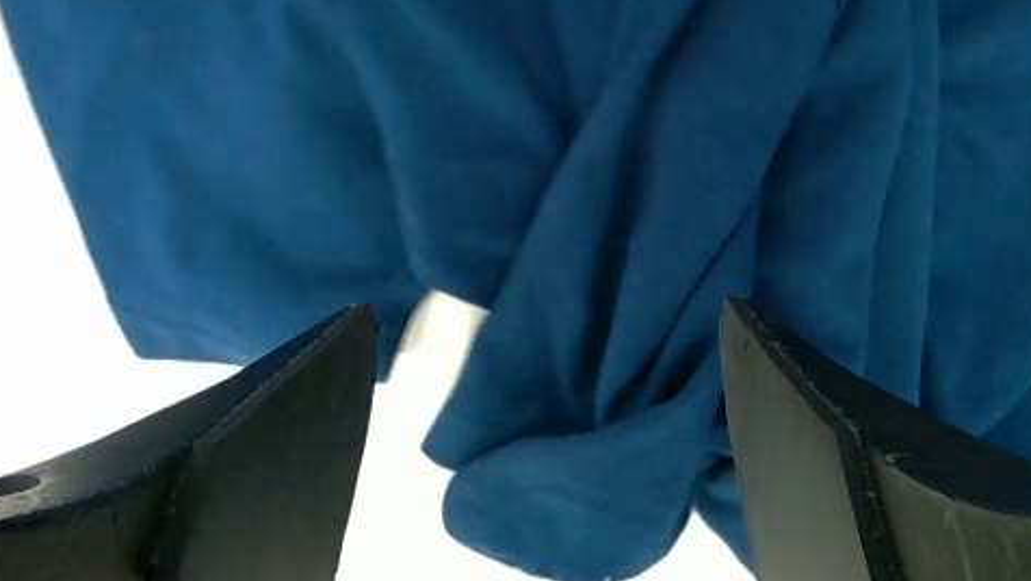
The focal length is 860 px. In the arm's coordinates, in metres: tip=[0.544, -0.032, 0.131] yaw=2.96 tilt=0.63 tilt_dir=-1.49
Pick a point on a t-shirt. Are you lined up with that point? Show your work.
T-shirt: at (618, 48)
Where the gripper would land, going straight down: (604, 219)
Offset right in the picture ≈ 0.004 m
Offset up in the picture ≈ 0.041 m
Picture right, in the arm's axes = (cos(yaw), sin(yaw)) = (cos(2.96), sin(2.96)) = (-0.984, 0.181)
Picture up, in the arm's axes = (-sin(yaw), cos(yaw)) = (-0.181, -0.984)
Move = offset right · picture right + offset up · picture up = 0.004 · (-0.984, 0.181) + 0.041 · (-0.181, -0.984) = (-0.011, -0.040) m
Goal = tip + move = (0.544, -0.032) + (-0.011, -0.040) = (0.533, -0.072) m
Distance to move = √((-0.011)² + (-0.040)²) = 0.041 m
Lined up (within 0.02 m)? 0.041 ≥ 0.02, so no
